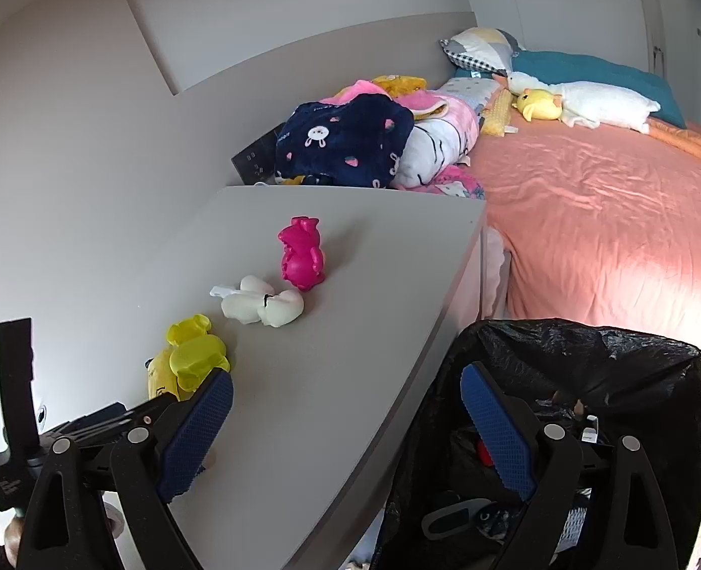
line length point (152,120) to point (297,425) (centimetres): 53
estimated 3D distance, point (521,59) to point (436,431) (centimetres): 182
point (566,441) observed depth (centimetres): 6
point (521,59) depth beyond point (297,425) (centimetres): 94
depth of point (436,431) (centimetres): 28
estimated depth of point (298,171) (centimetres): 56
point (273,149) ↔ point (298,171) distance (centimetres): 12
depth at point (152,120) (centimetres): 40
